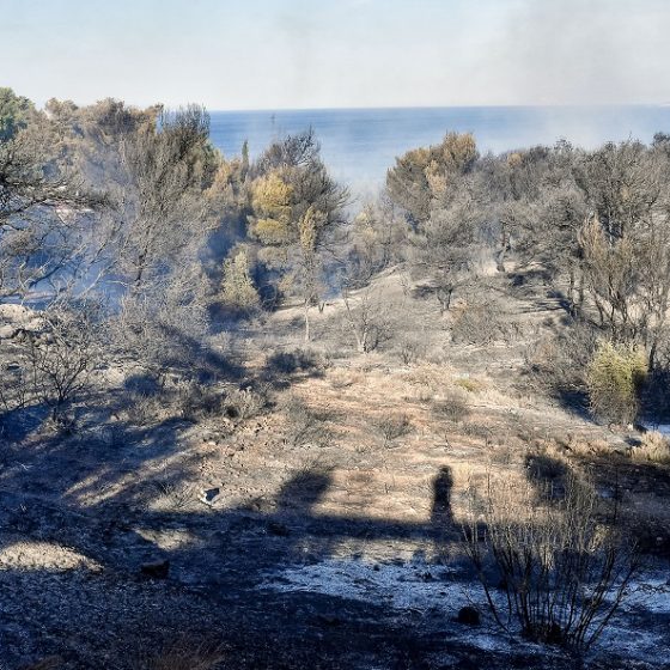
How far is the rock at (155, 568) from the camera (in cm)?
737.5
